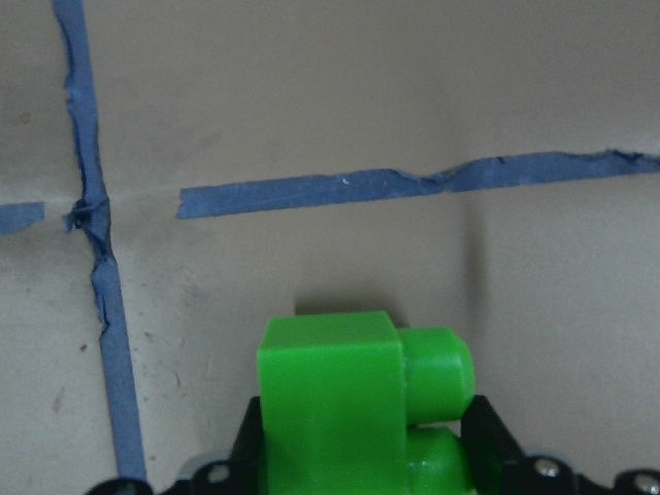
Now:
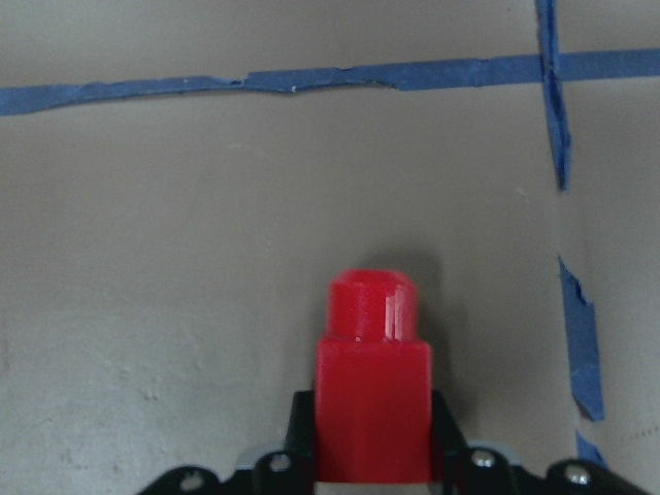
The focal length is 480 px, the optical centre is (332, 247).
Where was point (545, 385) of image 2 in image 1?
out of view
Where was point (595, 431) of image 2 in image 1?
out of view
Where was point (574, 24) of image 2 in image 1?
out of view
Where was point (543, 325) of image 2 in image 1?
out of view
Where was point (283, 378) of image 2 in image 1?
out of view
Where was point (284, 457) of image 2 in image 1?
on the gripper
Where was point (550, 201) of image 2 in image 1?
out of view
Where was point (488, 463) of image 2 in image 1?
on the gripper
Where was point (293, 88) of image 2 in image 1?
out of view
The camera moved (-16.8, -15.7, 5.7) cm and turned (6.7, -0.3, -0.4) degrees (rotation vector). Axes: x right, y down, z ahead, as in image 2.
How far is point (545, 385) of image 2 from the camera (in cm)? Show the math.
In image 1: out of view, so can't triangulate
Depth by eye ≈ 16.2 cm
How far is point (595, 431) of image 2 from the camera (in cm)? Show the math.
In image 1: out of view, so can't triangulate
Depth by eye ≈ 16.1 cm
